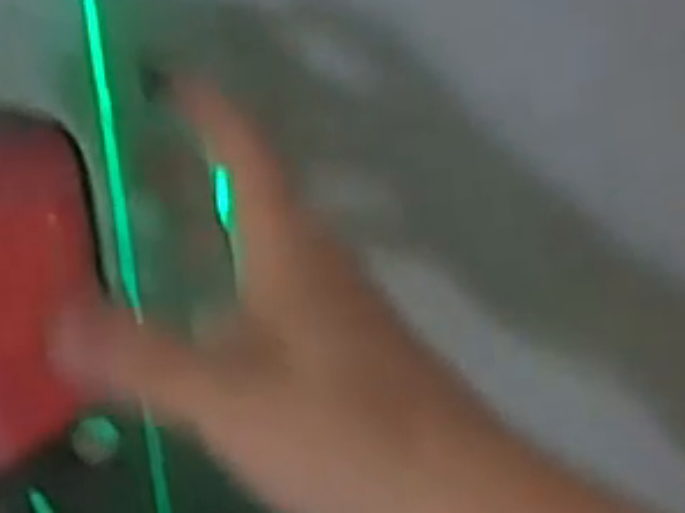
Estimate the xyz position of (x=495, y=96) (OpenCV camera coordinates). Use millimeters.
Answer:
(52, -55, 452)

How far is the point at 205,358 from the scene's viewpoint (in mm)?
348

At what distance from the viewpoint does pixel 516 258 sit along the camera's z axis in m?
0.47

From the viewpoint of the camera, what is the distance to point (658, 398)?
46.3cm

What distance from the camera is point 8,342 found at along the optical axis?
38.2 cm

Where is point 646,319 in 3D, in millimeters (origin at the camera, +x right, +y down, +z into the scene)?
(100, 20, 455)

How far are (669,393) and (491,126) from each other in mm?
107

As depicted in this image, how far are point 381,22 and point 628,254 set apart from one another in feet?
0.38

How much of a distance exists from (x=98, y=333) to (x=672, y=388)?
20.9 centimetres

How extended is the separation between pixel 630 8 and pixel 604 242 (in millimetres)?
82

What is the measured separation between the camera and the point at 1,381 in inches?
15.14

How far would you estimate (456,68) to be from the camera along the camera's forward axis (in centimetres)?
45.5

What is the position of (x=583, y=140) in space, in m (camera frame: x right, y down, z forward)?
(0.079, -0.039, 0.443)

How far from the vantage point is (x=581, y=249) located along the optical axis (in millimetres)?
458

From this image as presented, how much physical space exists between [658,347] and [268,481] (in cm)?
16.5

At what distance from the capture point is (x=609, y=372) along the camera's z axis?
46.9cm

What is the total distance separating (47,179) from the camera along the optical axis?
0.38 meters
